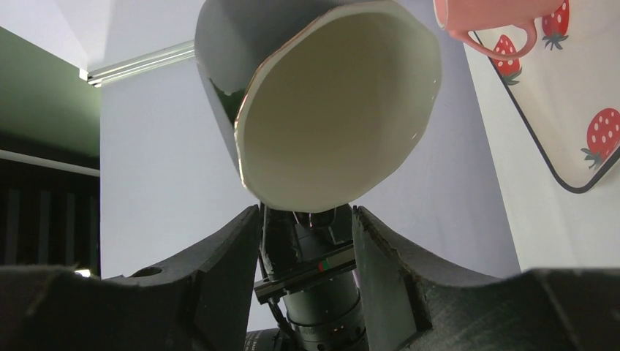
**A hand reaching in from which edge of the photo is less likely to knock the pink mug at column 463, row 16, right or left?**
left

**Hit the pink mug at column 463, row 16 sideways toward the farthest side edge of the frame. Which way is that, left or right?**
left

